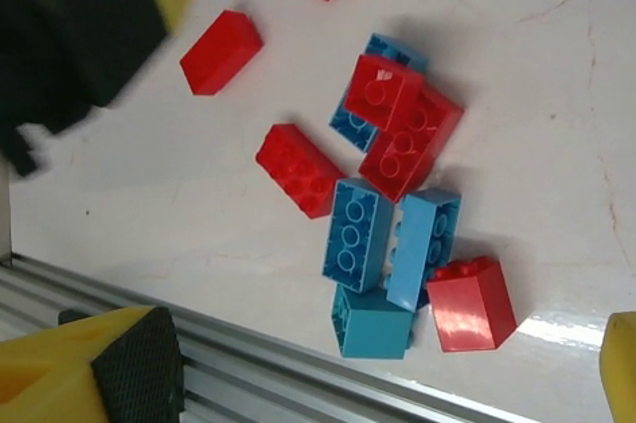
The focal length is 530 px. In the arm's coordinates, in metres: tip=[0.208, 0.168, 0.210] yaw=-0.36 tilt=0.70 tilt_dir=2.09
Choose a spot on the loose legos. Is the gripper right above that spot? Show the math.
Loose legos: at (389, 185)
Spot straight below the gripper: (603, 199)
Gap right in the picture ≈ -0.114 m
Gap up in the picture ≈ 0.001 m
Picture right, in the arm's axes = (cos(yaw), sin(yaw)) = (cos(-0.36), sin(-0.36)) = (0.936, -0.352)
Picture up, in the arm's axes = (-sin(yaw), cos(yaw)) = (0.352, 0.936)
Move = gap right · picture right + gap up · picture up = -0.114 · (0.936, -0.352) + 0.001 · (0.352, 0.936) = (-0.106, 0.041) m
Goal = tip + move = (0.208, 0.168) + (-0.106, 0.041) = (0.102, 0.209) m
Distance to move = √((-0.106)² + 0.041²) = 0.114 m
Lined up (within 0.02 m)? 0.114 ≥ 0.02, so no
